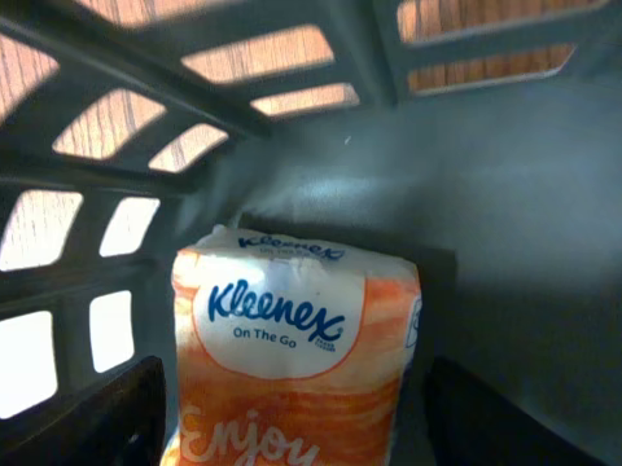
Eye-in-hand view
- Between the spot at pixel 18,335 and the spot at pixel 314,212, which is nearer the lens?
- The spot at pixel 18,335.
- Is it the spot at pixel 590,30 or the spot at pixel 617,207 that's farther from the camera?
- The spot at pixel 617,207.
- From where this photo was taken, how far away is the spot at pixel 582,378? Use millimeters.
- About 97 millimetres.
- How far is the spot at pixel 277,229 from where the picture was taken? Use millimeters.
- About 112 millimetres.
- What depth would a depth sensor at the camera report for the spot at pixel 530,383? Use millimeters.
- About 100 millimetres.
- How far is the spot at pixel 590,30 located from the spot at pixel 18,335? Use millimeters.
- About 113 millimetres.
